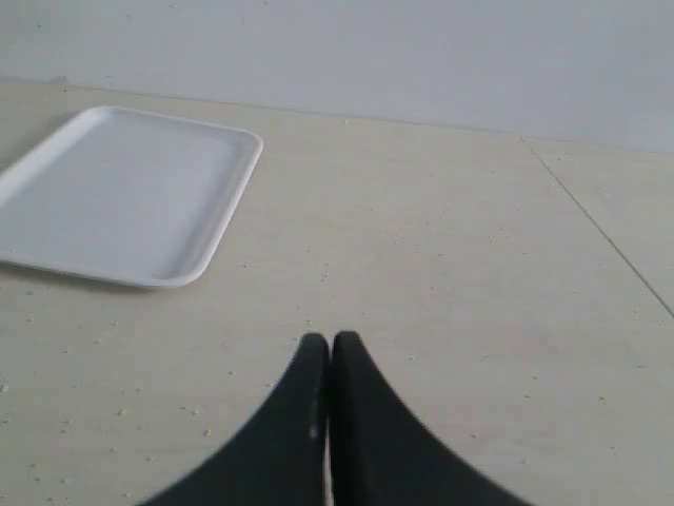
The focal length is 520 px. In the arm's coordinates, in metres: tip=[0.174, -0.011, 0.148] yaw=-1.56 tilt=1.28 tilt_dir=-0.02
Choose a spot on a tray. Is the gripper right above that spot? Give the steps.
Tray: at (116, 190)
Where the gripper would land: below the image
Offset right in the image ≈ -0.168 m
Offset up in the image ≈ 0.313 m
Image right, in the arm's axes = (cos(yaw), sin(yaw)) = (cos(-1.56), sin(-1.56)) = (0.011, -1.000)
Image up, in the arm's axes = (-sin(yaw), cos(yaw)) = (1.000, 0.011)
Move = offset right × image right + offset up × image up = -0.168 × (0.011, -1.000) + 0.313 × (1.000, 0.011) = (0.311, 0.171) m
New position = tip + move = (0.174, -0.011) + (0.311, 0.171) = (0.485, 0.160) m
Distance to move = √(0.311² + 0.171²) = 0.355 m
Lined up (within 0.02 m)? 0.355 ≥ 0.02, so no
